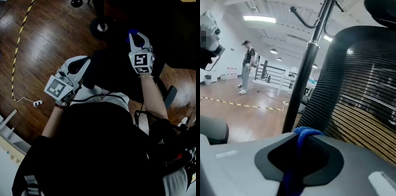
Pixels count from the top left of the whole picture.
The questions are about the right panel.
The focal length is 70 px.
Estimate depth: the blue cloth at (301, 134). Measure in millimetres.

About 97 mm from the camera.

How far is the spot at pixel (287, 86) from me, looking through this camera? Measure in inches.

Roughly 136.5 in.

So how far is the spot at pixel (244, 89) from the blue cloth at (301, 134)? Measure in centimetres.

About 244.8 cm apart.

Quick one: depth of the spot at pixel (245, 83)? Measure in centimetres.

183.0 cm or so.

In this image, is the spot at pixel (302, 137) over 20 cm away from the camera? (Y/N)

N

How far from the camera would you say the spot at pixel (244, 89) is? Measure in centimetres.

Around 188.3 cm.

